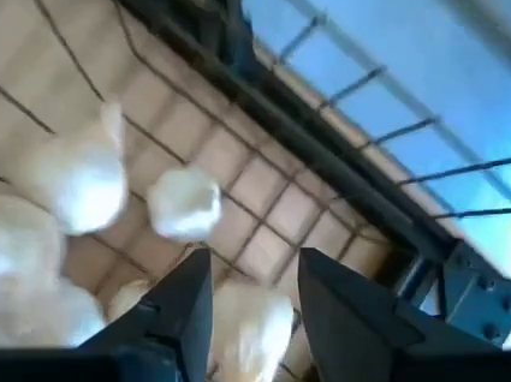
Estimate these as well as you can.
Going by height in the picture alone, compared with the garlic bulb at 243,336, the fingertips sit higher.
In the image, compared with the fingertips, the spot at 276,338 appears lower.
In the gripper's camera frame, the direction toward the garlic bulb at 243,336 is down.
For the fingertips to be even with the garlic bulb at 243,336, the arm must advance 56 millimeters.
